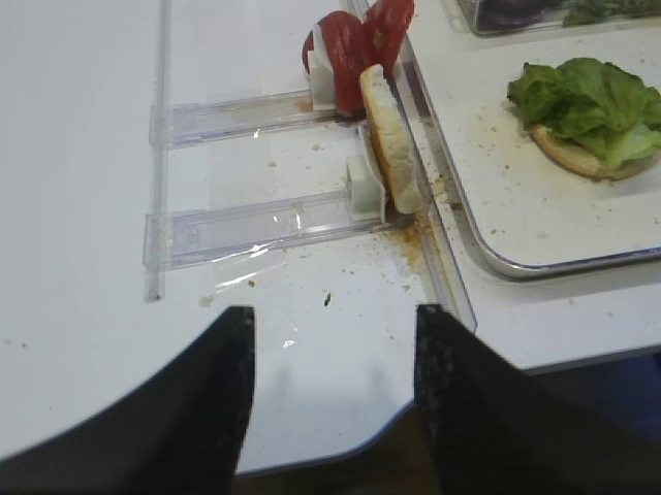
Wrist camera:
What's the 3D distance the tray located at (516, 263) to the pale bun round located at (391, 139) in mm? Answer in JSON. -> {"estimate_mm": 113}
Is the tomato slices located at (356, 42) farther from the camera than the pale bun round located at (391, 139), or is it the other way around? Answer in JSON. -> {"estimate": "tomato slices"}
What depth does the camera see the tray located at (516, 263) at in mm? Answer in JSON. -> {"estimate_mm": 326}
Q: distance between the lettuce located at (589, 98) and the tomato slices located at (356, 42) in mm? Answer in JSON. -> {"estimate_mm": 169}
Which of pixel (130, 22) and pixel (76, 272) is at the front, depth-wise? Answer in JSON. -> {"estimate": "pixel (76, 272)"}
